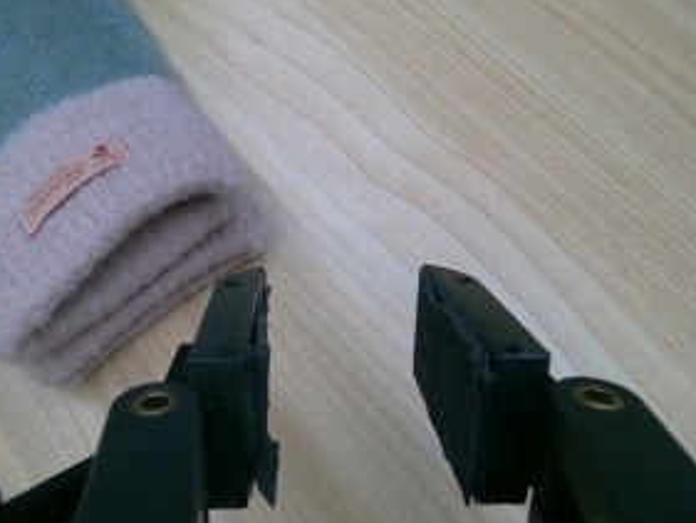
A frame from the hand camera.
Operator: How far into the scene is the spot at <447, 70>, counting from the camera in cm?
Robot: Roughly 20.4 centimeters
Operator: camera to the spot at <117, 28> distance pls
In cm, please.
Robot: Roughly 18.3 centimeters
Operator: Checking: how far is the spot at <164, 397> from my camera right now in cm?
Robot: Roughly 6.7 centimeters
Operator: Give me the range from the camera to the spot at <251, 13>. In cm, please.
Robot: Roughly 20.5 centimeters
Operator: Any idea how far the spot at <251, 13> is from the spot at <447, 70> in cm?
Robot: Roughly 7.7 centimeters
Operator: Is the spot at <308, 177> nearer to the point the photo was taken from than the spot at <459, 390>? Return a boolean.
Robot: False
